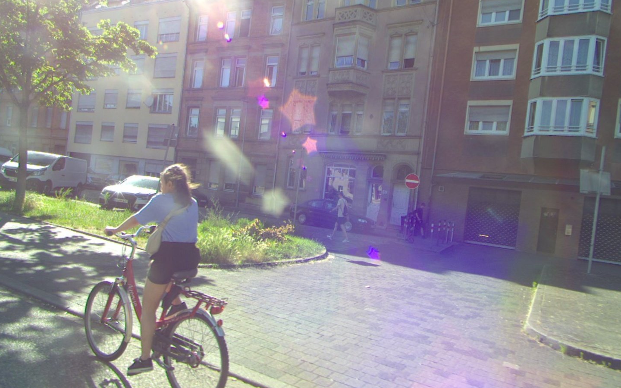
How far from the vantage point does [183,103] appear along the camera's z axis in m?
33.2

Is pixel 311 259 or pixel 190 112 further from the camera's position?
pixel 190 112

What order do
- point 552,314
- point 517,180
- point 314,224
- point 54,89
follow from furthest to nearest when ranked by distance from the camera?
point 314,224
point 517,180
point 54,89
point 552,314

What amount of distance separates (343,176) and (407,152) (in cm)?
908

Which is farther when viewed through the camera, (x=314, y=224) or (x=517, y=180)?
(x=314, y=224)

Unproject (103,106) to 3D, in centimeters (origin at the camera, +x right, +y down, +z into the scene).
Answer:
(-1804, -735, 3792)

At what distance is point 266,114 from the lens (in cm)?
2965

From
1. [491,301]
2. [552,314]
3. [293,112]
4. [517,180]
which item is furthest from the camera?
[293,112]

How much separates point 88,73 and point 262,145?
16499 mm

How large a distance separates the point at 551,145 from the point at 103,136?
3451cm

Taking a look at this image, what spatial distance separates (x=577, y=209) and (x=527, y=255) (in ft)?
10.6

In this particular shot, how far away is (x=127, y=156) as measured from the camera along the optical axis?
3603cm

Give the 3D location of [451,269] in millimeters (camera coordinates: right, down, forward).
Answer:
(3972, 2047, 11782)

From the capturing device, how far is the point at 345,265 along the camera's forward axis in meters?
10.5

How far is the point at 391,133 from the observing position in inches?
947

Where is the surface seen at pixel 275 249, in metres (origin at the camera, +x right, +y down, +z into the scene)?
(-0.84, 1.31, 10.43)

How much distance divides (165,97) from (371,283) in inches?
1213

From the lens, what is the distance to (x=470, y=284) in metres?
9.44

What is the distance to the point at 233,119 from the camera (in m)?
31.2

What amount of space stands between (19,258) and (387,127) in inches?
815

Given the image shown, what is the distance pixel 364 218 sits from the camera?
831 inches

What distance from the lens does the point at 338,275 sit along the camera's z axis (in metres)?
8.99
